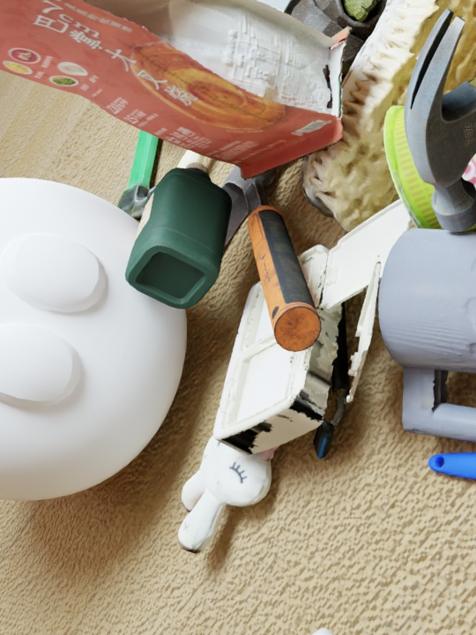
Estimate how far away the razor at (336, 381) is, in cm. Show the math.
Edge pixels: (345, 309), (317, 454)
Physical size across the view ≈ 10.8 cm
Size in pixels = √((345 - 317)² + (454 - 309)²) = 148 px
Focal length ≈ 810 px
Distance = focal length · physical size / size in pixels = 810 · 10.8 / 148 = 59.1 cm
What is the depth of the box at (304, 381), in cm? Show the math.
Edge pixels: (400, 202), (214, 437)
Physical size across the view ≈ 20.5 cm
Size in pixels = √((400 - 214)² + (437 - 202)²) = 300 px
Distance = focal length · physical size / size in pixels = 810 · 20.5 / 300 = 55.4 cm
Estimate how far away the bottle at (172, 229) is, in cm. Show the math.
Edge pixels: (207, 173), (160, 302)
Physical size across the view ≈ 10.9 cm
Size in pixels = √((207 - 160)² + (302 - 173)²) = 137 px
Distance = focal length · physical size / size in pixels = 810 · 10.9 / 137 = 64.4 cm
